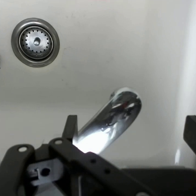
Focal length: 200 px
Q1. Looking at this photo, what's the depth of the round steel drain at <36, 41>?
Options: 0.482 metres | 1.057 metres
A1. 0.482 metres

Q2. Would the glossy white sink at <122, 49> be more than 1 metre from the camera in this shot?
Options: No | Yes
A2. No

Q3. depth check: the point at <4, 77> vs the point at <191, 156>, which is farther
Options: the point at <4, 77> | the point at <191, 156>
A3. the point at <4, 77>

